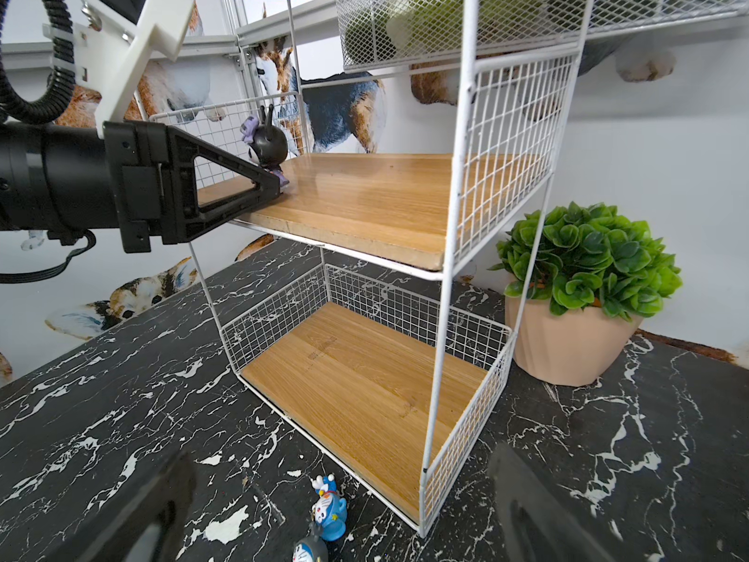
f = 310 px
Q1. Of the two sideways gaps around the cat toy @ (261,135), is the gap to the left border the larger one?
A1. no

Q2. Hooking the cat toy and towing it leftward across the picture would take it which way, toward the centre or away from the centre?
A2. away from the centre

